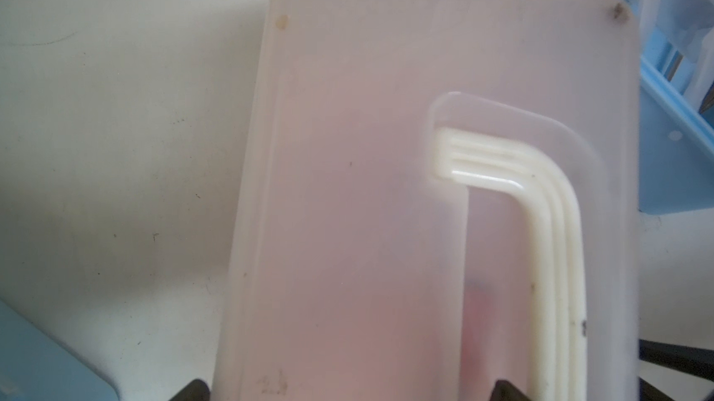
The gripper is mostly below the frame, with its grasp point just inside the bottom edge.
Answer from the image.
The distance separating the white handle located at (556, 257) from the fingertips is 0.08 m.
